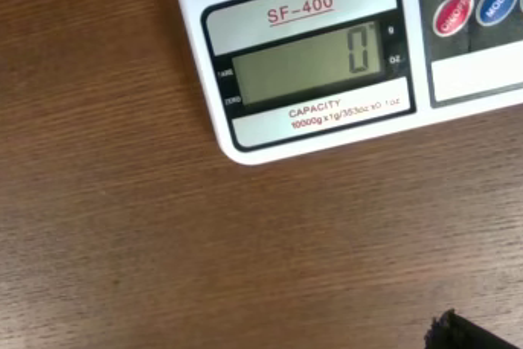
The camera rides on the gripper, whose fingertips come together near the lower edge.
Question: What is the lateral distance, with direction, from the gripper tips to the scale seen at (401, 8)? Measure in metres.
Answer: 0.069 metres right.

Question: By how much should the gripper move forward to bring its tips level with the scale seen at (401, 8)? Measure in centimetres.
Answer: Approx. 10.5 centimetres.

